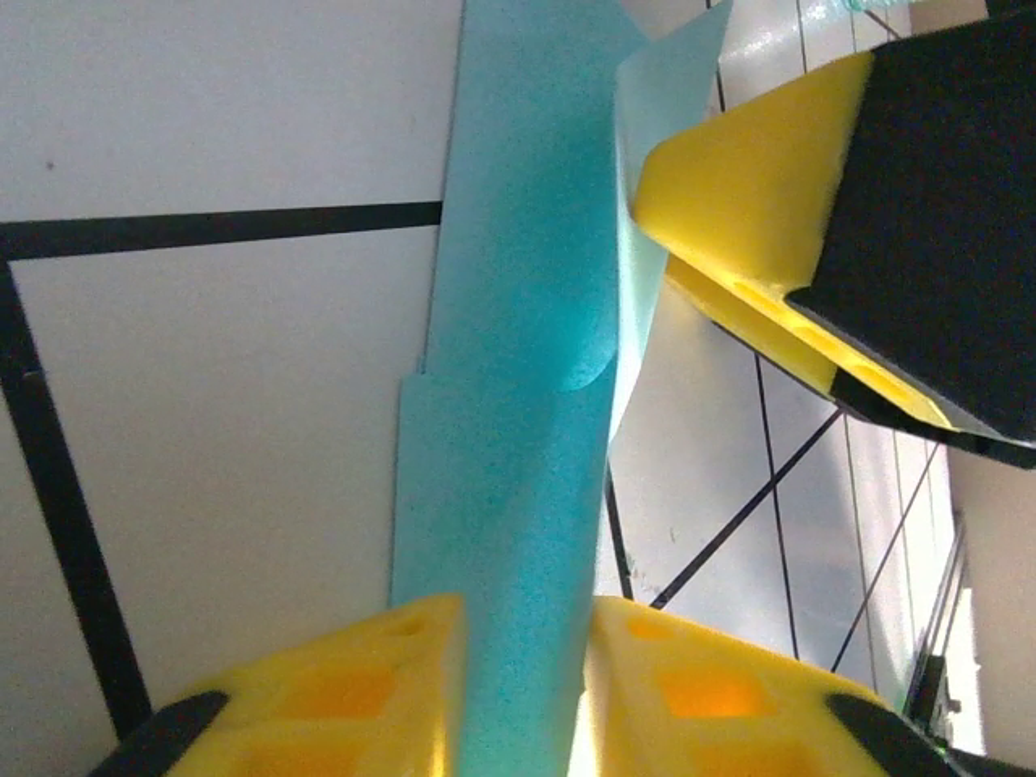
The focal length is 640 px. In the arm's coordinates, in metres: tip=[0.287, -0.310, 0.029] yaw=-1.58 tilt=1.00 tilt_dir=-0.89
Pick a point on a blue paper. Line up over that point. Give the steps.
Blue paper: pixel (518, 405)
Going straight down, the gripper lands at: (484, 616)
Error right in the image ≈ 0.015 m
Error up in the image ≈ 0.034 m
Image right, in the arm's axes = (cos(yaw), sin(yaw)) = (cos(-1.58), sin(-1.58)) = (-0.009, -1.000)
Image up, in the arm's axes = (-sin(yaw), cos(yaw)) = (1.000, -0.009)
Move = error right × image right + error up × image up = 0.015 × (-0.009, -1.000) + 0.034 × (1.000, -0.009) = (0.034, -0.015) m
Target = tip + move = (0.287, -0.310) + (0.034, -0.015) = (0.321, -0.325) m
Length of the move = √(0.034² + (-0.015)²) = 0.037 m
Lined up already (within 0.02 m)? 0.037 ≥ 0.02, so no
